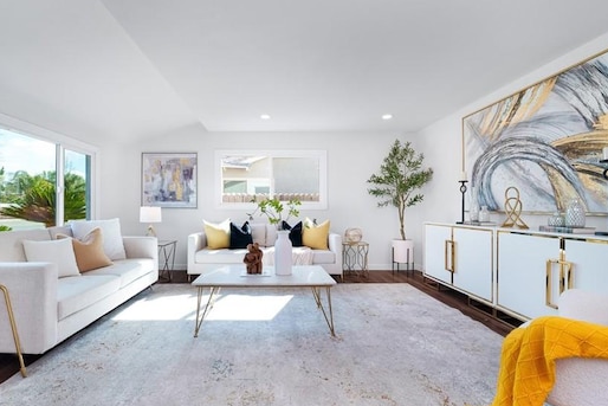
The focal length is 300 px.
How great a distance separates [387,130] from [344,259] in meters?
2.29

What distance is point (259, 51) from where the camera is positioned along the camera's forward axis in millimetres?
2511

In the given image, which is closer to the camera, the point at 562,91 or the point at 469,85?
the point at 562,91

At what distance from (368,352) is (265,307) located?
124 centimetres

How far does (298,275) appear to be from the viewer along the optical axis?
2722 mm

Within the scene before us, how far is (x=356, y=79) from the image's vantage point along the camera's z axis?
3132mm

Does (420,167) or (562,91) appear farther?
(420,167)

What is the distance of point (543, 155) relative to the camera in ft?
9.70

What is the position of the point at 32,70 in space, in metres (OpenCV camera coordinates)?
(-2.42, -1.18, 2.42)

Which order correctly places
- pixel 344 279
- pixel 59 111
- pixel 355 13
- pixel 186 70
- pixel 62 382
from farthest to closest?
pixel 344 279 > pixel 59 111 > pixel 186 70 > pixel 355 13 > pixel 62 382

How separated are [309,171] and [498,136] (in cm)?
268

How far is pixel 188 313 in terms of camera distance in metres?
2.86

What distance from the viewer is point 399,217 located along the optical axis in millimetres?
5297

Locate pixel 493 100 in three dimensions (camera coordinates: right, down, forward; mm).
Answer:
(2085, -1148, 3579)

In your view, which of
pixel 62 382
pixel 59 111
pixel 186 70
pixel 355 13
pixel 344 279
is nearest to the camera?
pixel 62 382

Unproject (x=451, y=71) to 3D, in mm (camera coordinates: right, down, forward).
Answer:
(1379, -1253, 3019)

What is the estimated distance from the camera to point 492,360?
2.17 meters

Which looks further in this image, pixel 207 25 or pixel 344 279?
pixel 344 279

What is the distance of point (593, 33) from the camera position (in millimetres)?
2468

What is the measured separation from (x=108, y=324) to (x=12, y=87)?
2.37 m

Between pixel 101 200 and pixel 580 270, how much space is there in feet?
18.7

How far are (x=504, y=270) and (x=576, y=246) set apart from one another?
2.21 ft

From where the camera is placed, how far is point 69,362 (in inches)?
74.0
